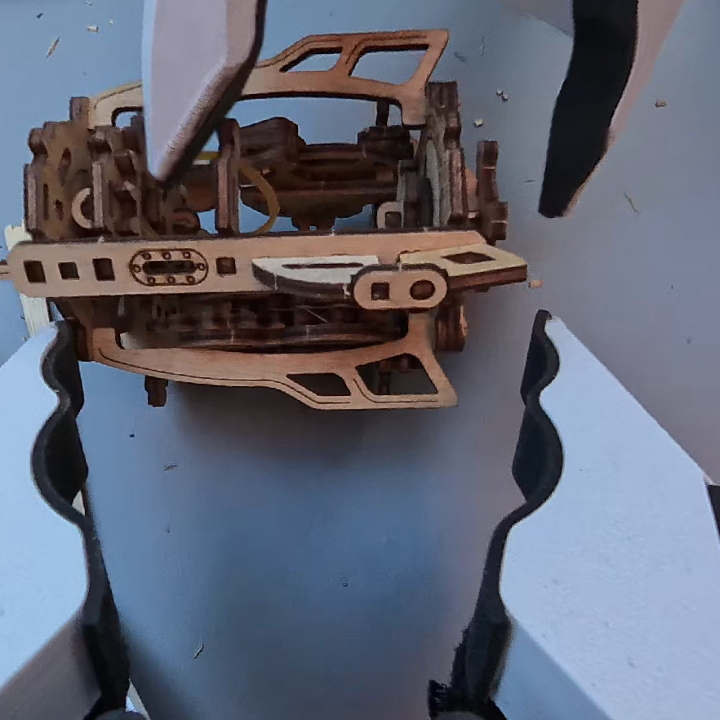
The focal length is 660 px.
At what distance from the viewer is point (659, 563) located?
3.10 inches

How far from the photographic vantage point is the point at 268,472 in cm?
16.8

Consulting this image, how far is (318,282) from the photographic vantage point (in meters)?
0.113

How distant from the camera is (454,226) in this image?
0.123 meters

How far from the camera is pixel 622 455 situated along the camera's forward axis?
3.75 inches

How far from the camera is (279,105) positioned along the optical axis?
20.7 cm
